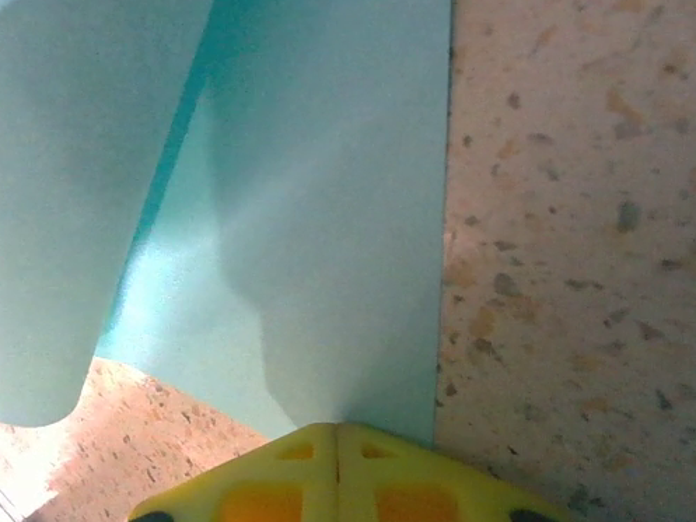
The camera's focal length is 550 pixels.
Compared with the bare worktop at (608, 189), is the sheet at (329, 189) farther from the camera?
Yes

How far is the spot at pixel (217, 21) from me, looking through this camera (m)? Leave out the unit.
0.078

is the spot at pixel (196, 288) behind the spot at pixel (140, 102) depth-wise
Yes

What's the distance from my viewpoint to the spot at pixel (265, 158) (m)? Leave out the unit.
0.082

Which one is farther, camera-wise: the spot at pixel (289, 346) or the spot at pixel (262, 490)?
spot at pixel (289, 346)

